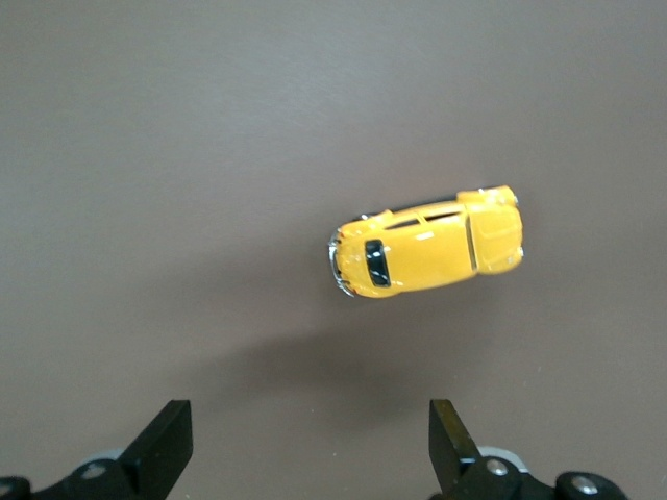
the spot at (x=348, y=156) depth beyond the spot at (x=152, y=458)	11.0cm
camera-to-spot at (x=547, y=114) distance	22.9cm
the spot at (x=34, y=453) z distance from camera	25.7cm
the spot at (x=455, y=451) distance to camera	11.4cm
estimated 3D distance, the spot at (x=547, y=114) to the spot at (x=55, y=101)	27.3cm
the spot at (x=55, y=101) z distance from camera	21.6cm
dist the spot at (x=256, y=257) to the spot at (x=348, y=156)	7.9cm
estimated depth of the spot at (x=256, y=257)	23.8cm
